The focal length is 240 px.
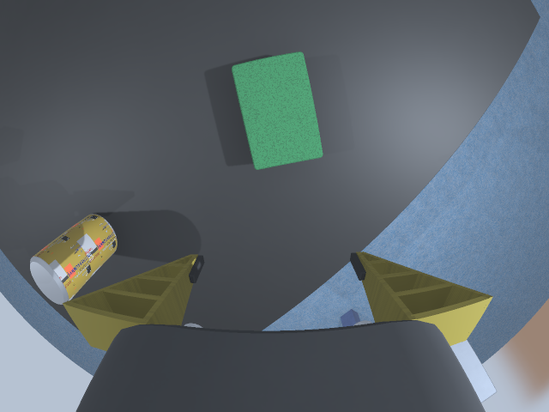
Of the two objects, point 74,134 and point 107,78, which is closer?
point 107,78

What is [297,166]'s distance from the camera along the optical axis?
0.796 ft

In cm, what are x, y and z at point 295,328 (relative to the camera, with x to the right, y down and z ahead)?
(14.9, 86.7, 154.2)

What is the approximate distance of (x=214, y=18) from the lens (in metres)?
0.184

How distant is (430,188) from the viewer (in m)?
1.140

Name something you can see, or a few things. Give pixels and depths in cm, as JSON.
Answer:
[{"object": "can", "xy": [73, 257], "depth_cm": 19.4}, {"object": "sponge", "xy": [278, 110], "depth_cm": 19.3}]

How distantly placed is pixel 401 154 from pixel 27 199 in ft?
1.914

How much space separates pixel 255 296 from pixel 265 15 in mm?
336

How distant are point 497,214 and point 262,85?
1.914 metres

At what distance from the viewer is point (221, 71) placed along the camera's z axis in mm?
207

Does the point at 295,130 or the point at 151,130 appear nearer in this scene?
the point at 295,130

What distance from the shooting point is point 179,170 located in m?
0.245

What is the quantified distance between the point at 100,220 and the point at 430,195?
142.9cm

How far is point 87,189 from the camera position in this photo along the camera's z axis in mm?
255

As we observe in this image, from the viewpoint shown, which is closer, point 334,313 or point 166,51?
point 166,51

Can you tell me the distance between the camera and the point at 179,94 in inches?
8.46

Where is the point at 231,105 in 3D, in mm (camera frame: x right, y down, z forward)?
(-43, -100, 220)

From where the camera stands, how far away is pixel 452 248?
128.9 centimetres
